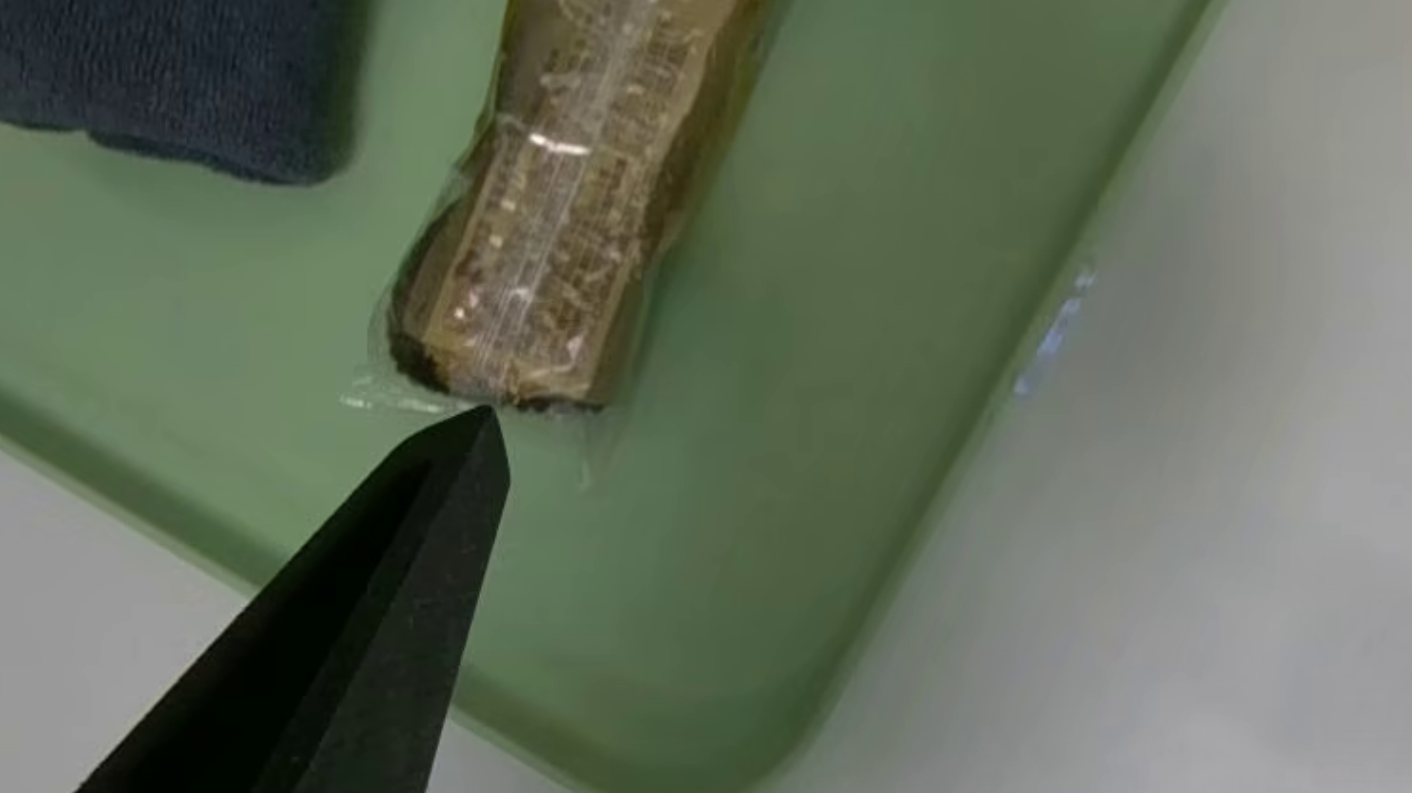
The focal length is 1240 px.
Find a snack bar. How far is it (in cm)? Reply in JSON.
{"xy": [588, 175], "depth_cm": 22.3}
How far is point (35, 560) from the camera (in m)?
0.264
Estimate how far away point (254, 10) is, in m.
0.219
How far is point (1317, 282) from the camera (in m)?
0.243
